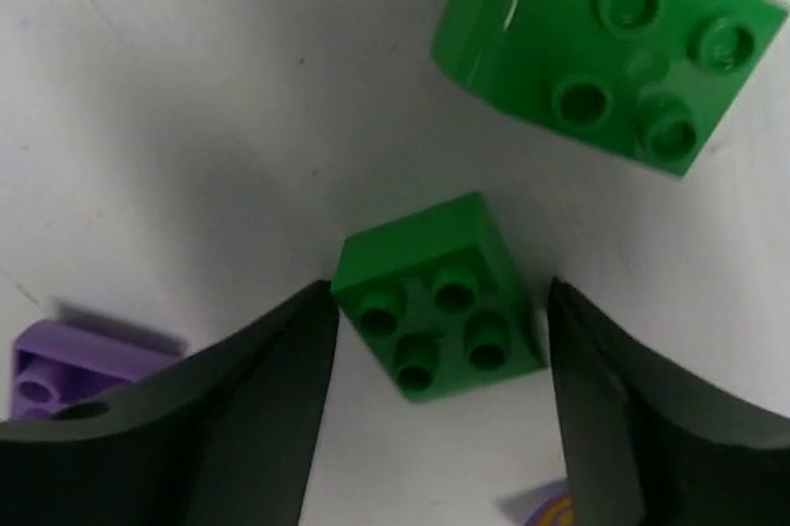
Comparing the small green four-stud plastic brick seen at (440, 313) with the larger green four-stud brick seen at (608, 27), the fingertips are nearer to the small green four-stud plastic brick.
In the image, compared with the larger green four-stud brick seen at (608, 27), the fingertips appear lower.
